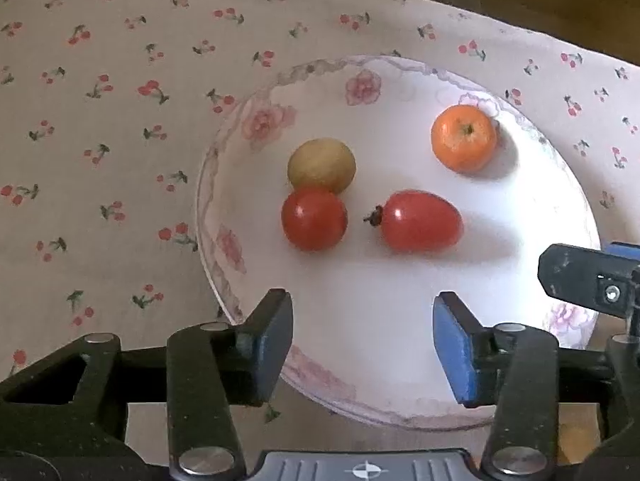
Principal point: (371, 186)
Suppose the camera sits at the origin with axes x right, y down, z forward. Where, in millimeters, is the orange mandarin? 49, -20, 259
